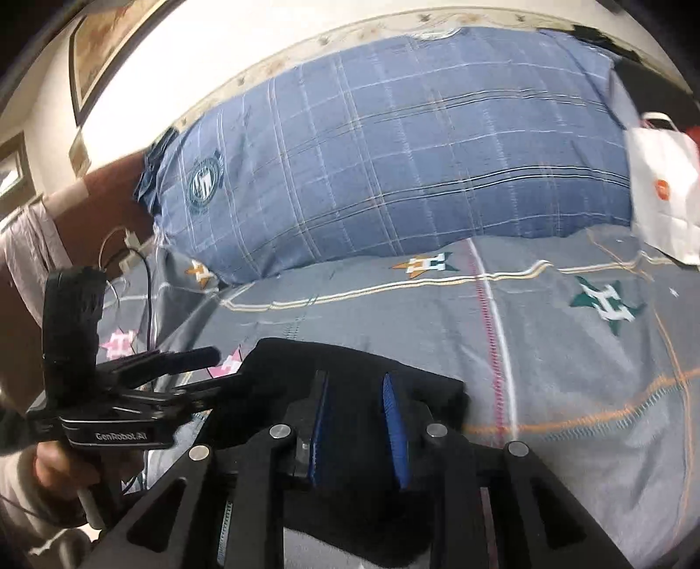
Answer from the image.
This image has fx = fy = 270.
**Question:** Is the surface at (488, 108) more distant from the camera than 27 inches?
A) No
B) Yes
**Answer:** A)

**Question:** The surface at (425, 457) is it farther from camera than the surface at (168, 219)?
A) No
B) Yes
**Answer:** A)

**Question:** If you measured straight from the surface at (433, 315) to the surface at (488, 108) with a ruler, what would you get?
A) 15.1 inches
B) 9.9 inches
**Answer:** A)

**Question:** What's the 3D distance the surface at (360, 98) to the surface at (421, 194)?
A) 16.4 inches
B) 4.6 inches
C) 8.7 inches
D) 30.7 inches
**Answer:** C)

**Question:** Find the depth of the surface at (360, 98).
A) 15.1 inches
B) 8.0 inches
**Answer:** A)

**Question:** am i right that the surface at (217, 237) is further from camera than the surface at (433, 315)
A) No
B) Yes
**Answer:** B)

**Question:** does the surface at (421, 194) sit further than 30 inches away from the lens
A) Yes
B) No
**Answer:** B)

